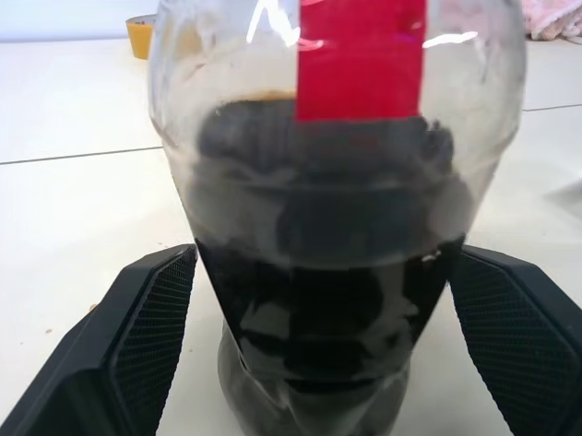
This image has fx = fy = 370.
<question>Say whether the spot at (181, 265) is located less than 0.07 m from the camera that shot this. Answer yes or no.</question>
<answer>No.</answer>
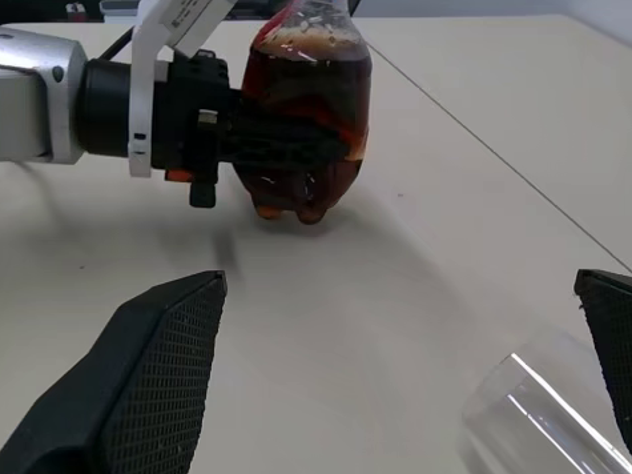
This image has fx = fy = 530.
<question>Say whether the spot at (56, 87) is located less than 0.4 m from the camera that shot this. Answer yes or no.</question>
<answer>Yes.</answer>
